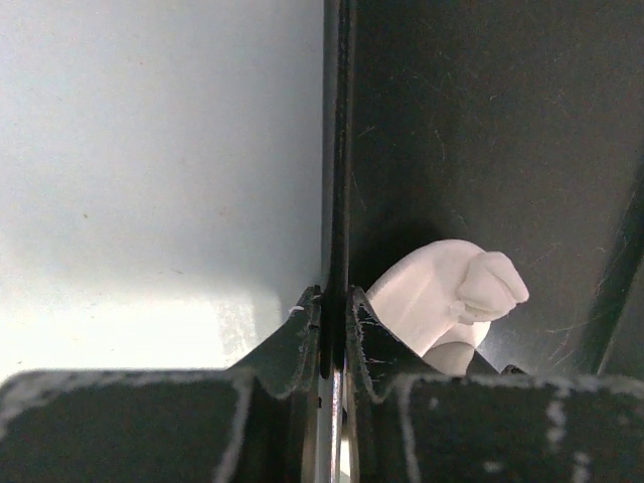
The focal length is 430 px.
the worktop @ x=61, y=150 observed depth: 10.3 centimeters
the surface at x=175, y=59 depth value: 10.6 centimeters
farther of the surface at x=456, y=152 and the surface at x=53, y=70: the surface at x=456, y=152
the surface at x=452, y=165 vs the surface at x=179, y=86 closest: the surface at x=179, y=86
the surface at x=232, y=112 distance from viewpoint: 11.6 centimeters
distance the surface at x=232, y=112 to the worktop @ x=61, y=150: 4.2 centimeters
the surface at x=452, y=165–the surface at x=179, y=86 distance: 9.0 centimeters
